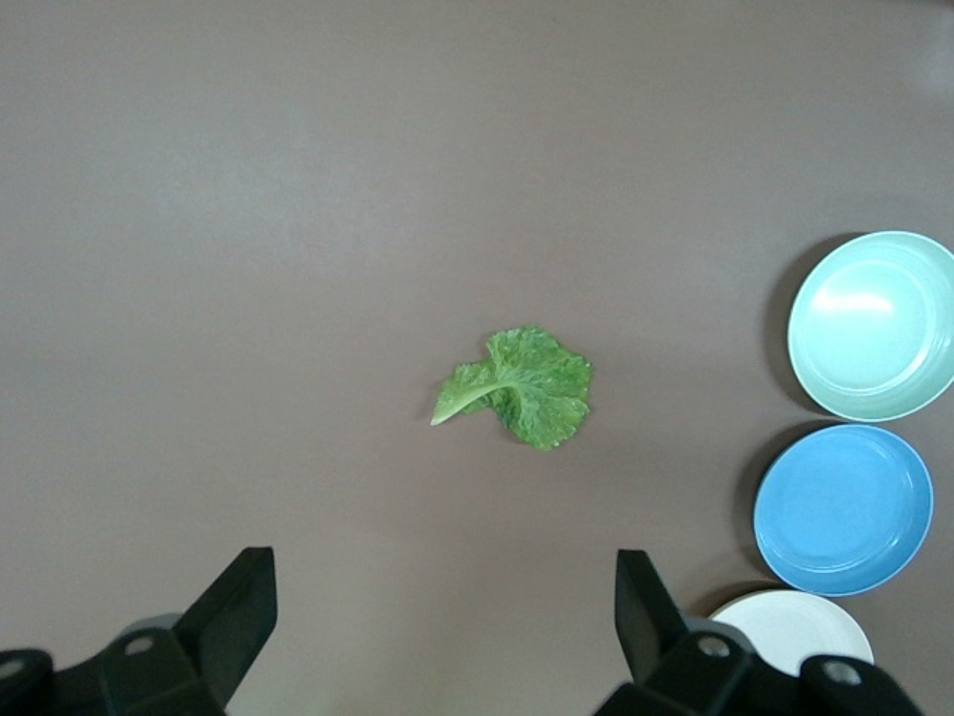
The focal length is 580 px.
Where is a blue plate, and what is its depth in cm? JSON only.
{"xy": [845, 498], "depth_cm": 64.0}
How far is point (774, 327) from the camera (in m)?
0.617
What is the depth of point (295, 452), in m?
0.624
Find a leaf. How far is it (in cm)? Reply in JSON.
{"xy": [534, 384], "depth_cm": 60.1}
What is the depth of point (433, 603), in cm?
65.5
